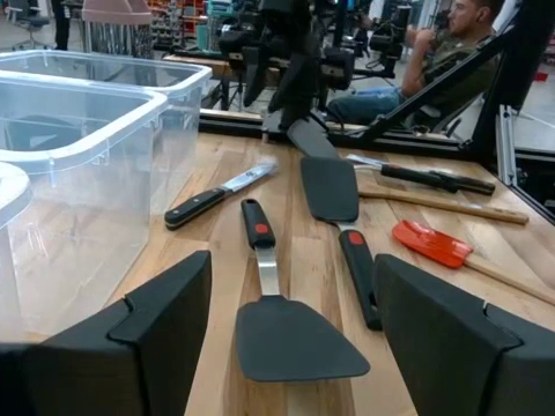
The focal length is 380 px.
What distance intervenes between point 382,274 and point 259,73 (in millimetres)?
449

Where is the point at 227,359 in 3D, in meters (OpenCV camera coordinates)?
(-0.037, 0.112, 0.272)

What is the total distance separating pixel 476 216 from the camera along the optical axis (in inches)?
21.11

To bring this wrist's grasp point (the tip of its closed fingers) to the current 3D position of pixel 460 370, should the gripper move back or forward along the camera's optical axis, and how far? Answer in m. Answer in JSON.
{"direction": "back", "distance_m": 0.040}

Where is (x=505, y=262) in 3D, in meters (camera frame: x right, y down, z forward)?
(0.260, 0.063, 0.432)

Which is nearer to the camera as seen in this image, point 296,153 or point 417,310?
point 417,310

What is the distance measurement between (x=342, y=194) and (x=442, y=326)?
439 mm

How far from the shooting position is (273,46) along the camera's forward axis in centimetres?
50.0

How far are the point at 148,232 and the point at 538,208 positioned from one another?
56.9 cm

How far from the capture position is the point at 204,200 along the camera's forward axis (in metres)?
0.458

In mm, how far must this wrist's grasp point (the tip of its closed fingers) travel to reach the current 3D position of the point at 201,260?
29

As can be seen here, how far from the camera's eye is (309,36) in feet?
1.598

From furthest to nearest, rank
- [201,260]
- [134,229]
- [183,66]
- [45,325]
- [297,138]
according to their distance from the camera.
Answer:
[297,138]
[183,66]
[134,229]
[45,325]
[201,260]

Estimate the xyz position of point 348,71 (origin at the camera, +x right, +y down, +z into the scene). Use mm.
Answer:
(90, -175, 481)

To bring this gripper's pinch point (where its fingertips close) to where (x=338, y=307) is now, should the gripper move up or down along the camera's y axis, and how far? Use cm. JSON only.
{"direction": "down", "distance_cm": 6.9}

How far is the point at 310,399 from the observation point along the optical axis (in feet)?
0.826

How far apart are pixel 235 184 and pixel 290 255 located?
0.165 metres

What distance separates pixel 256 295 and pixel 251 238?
0.066m

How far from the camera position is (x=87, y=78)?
1.812ft

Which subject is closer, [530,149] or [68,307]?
[68,307]

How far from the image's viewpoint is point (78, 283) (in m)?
0.263

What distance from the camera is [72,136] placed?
0.372 m

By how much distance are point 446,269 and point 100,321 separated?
404 millimetres

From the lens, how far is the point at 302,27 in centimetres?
48.1

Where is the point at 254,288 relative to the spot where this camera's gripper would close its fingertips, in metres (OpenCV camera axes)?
(-0.027, 0.054, 0.237)

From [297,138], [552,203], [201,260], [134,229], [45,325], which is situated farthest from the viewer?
[552,203]

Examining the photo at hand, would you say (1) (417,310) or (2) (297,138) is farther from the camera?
(2) (297,138)
